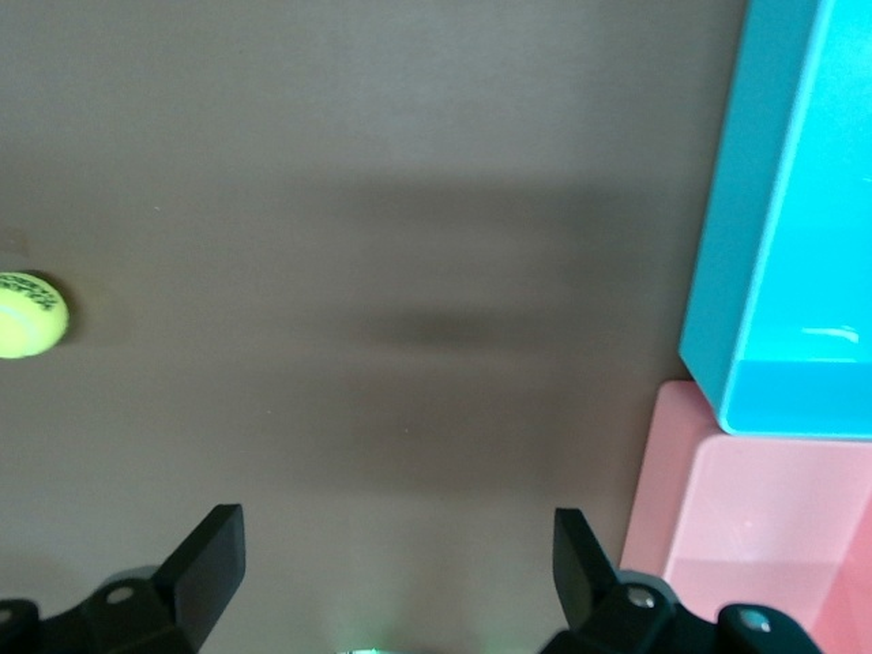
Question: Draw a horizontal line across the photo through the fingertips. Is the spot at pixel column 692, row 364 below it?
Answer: No.

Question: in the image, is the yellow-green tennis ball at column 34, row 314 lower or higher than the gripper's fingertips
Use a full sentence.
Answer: In the image, the yellow-green tennis ball at column 34, row 314 appears higher than the gripper's fingertips.

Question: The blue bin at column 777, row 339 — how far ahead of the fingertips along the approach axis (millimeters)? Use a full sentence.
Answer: Depth-wise, along the approach, the blue bin at column 777, row 339 lies in front of the fingers by 277 millimeters.

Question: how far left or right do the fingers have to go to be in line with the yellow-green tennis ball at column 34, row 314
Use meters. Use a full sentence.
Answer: The left/right displacement of the yellow-green tennis ball at column 34, row 314 relative to the tool tip is 0.30 meters left.

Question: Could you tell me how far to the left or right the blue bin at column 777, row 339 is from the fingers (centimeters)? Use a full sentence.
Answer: The left-right offset of the blue bin at column 777, row 339 with respect to the end effector is 30 centimeters right.

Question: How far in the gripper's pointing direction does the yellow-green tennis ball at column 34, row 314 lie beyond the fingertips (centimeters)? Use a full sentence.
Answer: Only counting the approach direction, the yellow-green tennis ball at column 34, row 314 is forward of the fingertip plane by 24 centimeters.

